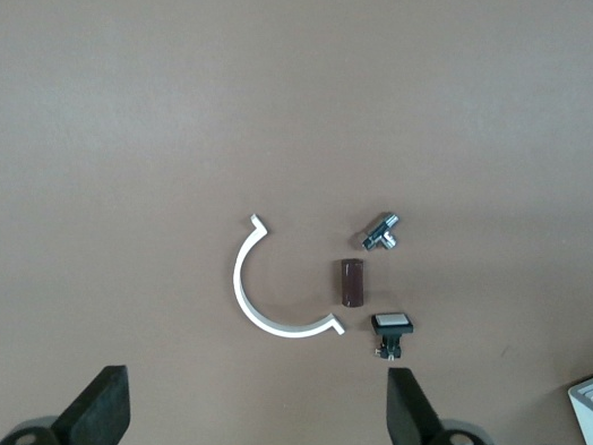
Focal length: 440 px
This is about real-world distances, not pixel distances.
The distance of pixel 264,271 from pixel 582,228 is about 446 millimeters.
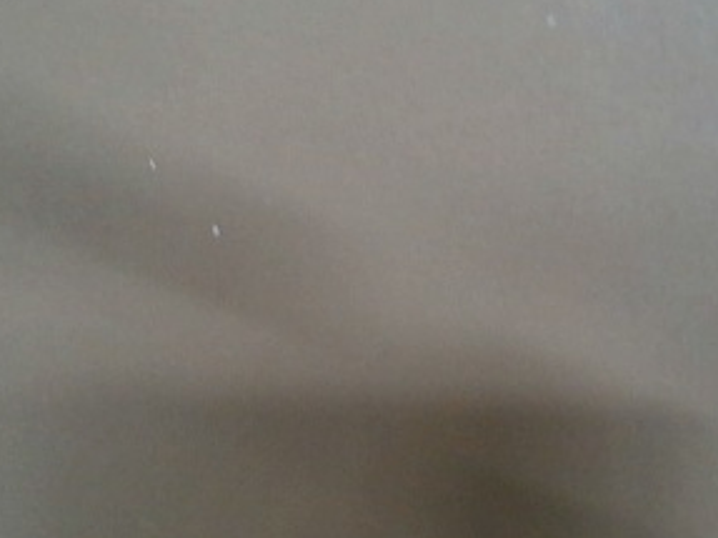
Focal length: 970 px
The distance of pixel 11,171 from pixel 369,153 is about 101 millimeters.
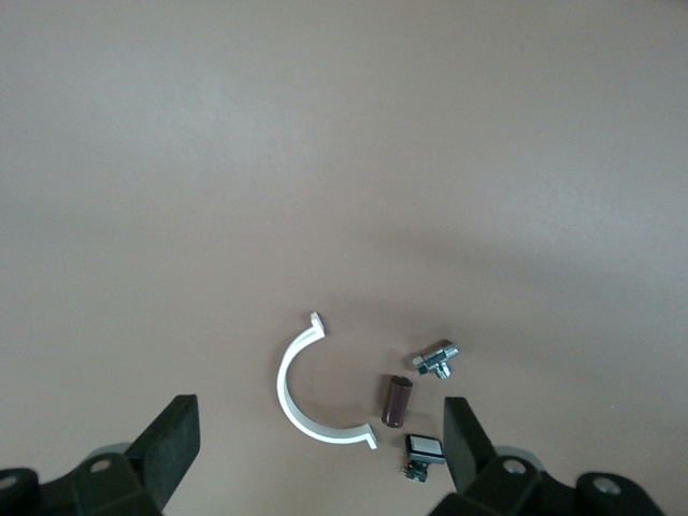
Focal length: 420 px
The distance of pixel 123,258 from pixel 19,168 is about 159 millimeters.
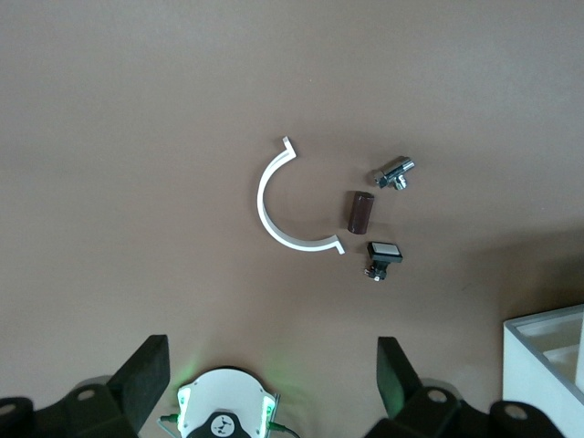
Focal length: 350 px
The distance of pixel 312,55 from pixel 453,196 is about 302 millimeters.
